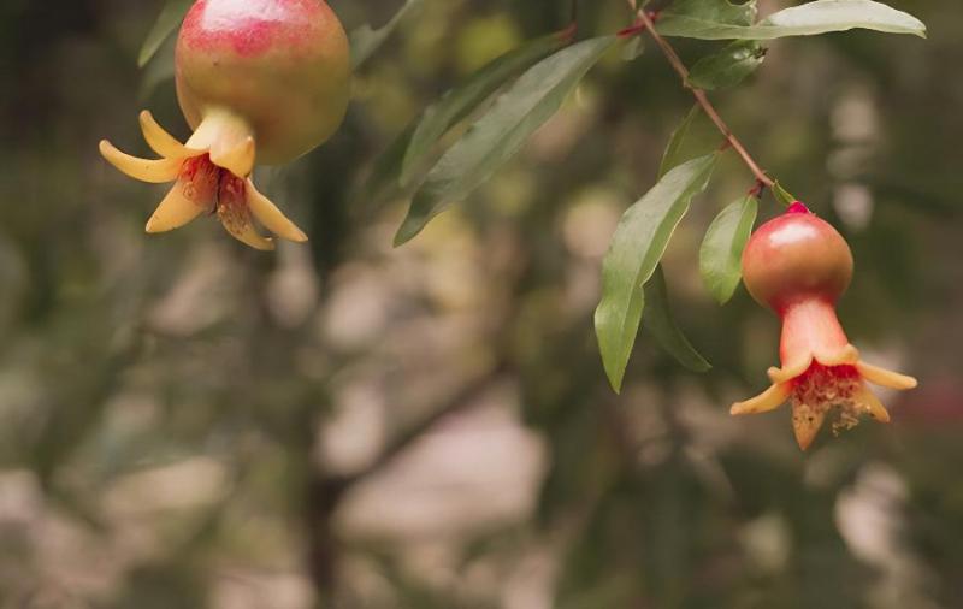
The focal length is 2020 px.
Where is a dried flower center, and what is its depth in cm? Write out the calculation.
Pixel: (828, 396)
Endpoints: (792, 395), (868, 404)
Apparent span = sqrt((868 - 792)**2 + (404 - 395)**2) = 77 px
Real span ~ 1.7 cm
Distance from the camera = focal length * real span / apparent span = 2020 * 1.7 / 77 = 44.6 cm
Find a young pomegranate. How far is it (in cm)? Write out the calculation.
Pixel: (811, 326)
Endpoints: (785, 213), (836, 430)
Apparent span = sqrt((836 - 785)**2 + (430 - 213)**2) = 223 px
Real span ~ 4.8 cm
Distance from the camera = focal length * real span / apparent span = 2020 * 4.8 / 223 = 43.5 cm
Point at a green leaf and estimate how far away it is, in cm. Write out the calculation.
Pixel: (640, 260)
Endpoints: (609, 380), (686, 161)
Apparent span = sqrt((686 - 609)**2 + (380 - 161)**2) = 232 px
Real span ~ 5.0 cm
Distance from the camera = focal length * real span / apparent span = 2020 * 5.0 / 232 = 43.5 cm
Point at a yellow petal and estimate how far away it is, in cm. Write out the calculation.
Pixel: (141, 165)
Endpoints: (100, 153), (176, 175)
Apparent span = sqrt((176 - 100)**2 + (175 - 153)**2) = 79 px
Real span ~ 1.7 cm
Distance from the camera = focal length * real span / apparent span = 2020 * 1.7 / 79 = 43.5 cm
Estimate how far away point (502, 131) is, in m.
0.476
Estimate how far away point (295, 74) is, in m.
0.444
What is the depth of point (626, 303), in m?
0.434
